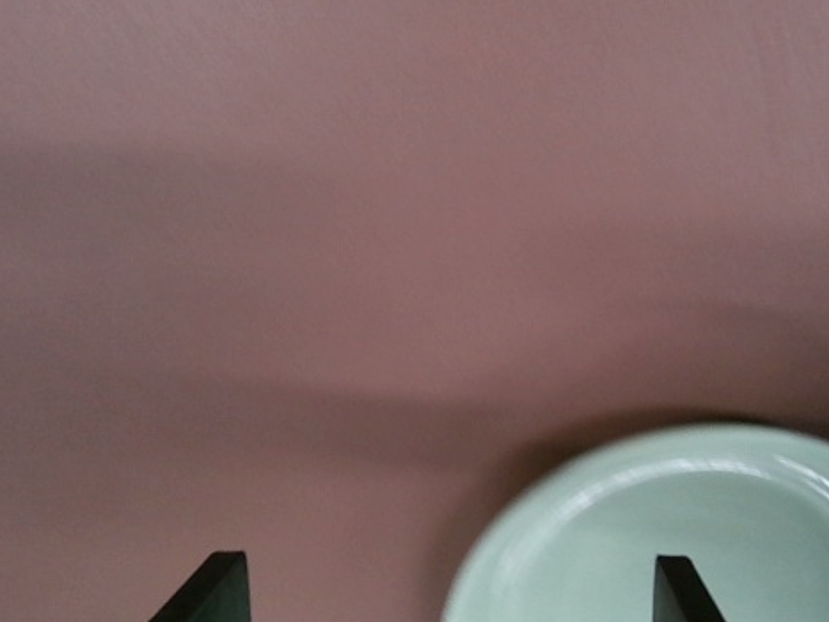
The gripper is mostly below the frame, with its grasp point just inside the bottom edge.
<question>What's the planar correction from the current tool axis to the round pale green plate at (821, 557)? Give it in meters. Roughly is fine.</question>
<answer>right: 0.14, then down: 0.03</answer>
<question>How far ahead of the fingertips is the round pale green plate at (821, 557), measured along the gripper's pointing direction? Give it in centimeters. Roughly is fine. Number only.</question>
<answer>10</answer>
